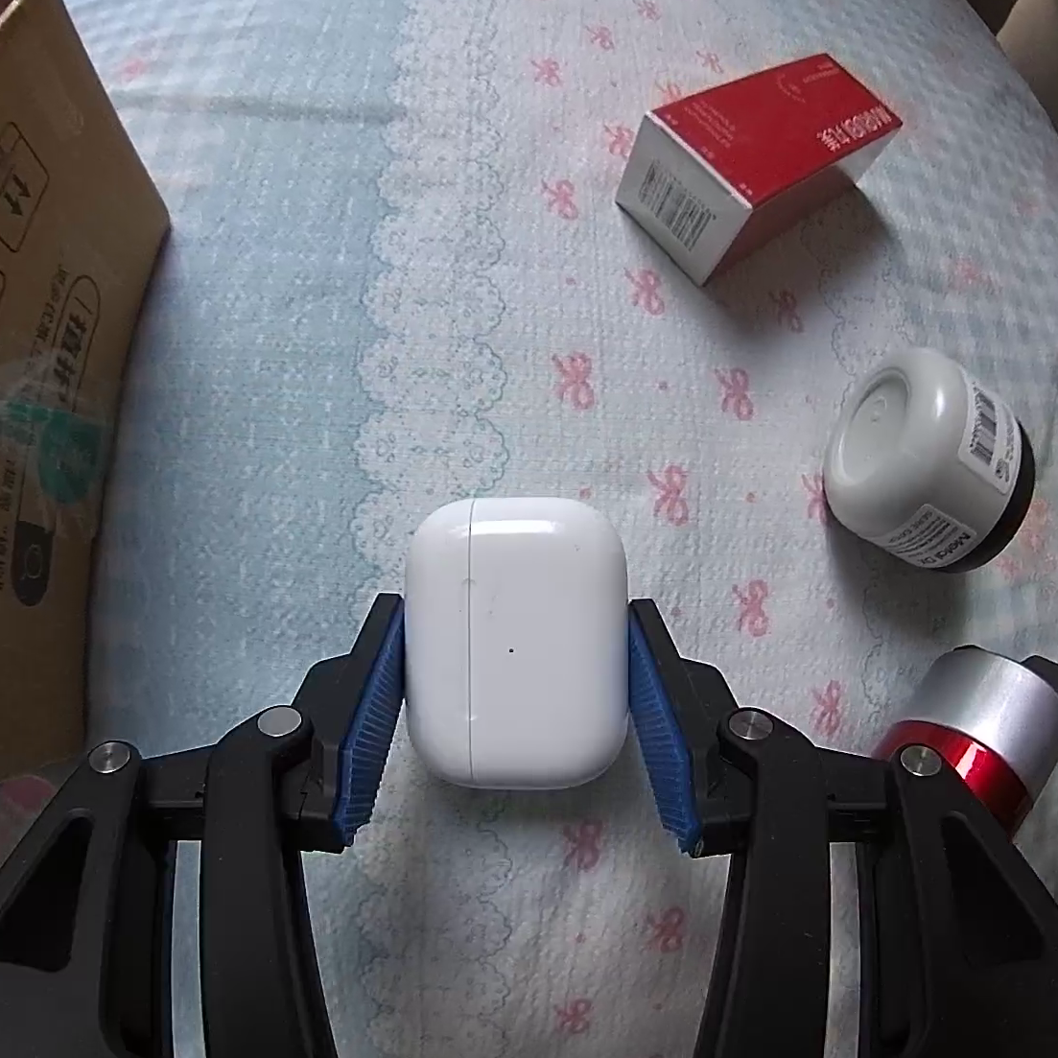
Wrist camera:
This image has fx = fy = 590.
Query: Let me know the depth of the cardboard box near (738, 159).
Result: Close to 13.7 cm.
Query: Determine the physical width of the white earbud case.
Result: My estimate is 4.3 cm.
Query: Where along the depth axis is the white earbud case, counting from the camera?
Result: 10.9 cm.
